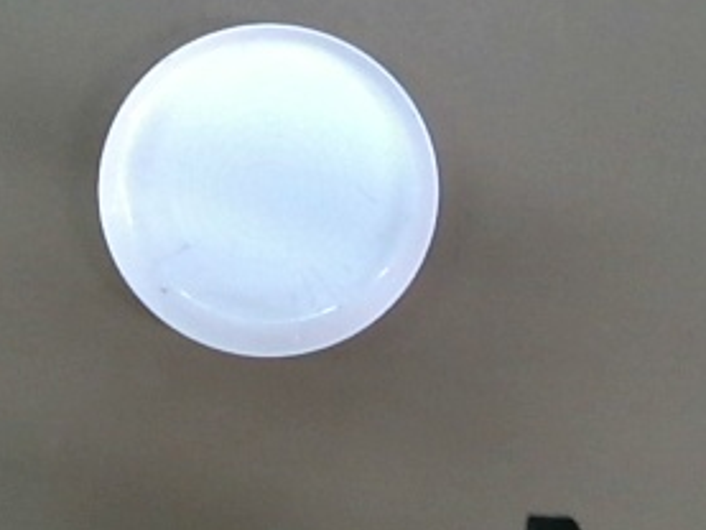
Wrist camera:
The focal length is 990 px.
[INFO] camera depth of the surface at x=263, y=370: 22.9 inches.
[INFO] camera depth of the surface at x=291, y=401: 23.1 inches.
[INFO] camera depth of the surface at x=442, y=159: 21.9 inches.
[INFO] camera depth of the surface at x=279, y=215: 21.8 inches.
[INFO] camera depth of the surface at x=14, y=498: 23.2 inches.
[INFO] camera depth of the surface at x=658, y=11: 21.4 inches.
